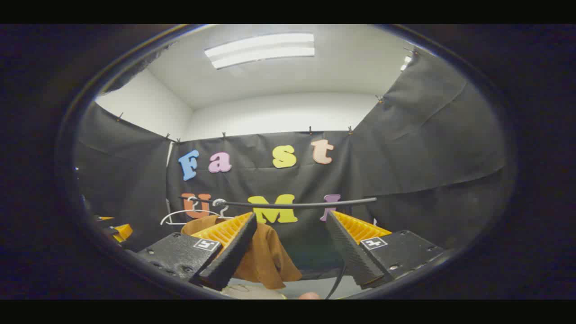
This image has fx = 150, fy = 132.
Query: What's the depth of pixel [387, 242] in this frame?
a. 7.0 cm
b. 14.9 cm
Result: a.
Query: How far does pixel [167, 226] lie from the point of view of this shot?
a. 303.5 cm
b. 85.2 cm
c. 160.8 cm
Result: b.
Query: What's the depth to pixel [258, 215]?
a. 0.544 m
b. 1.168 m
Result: b.
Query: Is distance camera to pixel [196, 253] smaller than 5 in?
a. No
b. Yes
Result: b.
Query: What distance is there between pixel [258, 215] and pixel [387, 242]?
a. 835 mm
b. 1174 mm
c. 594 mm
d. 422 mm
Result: b.
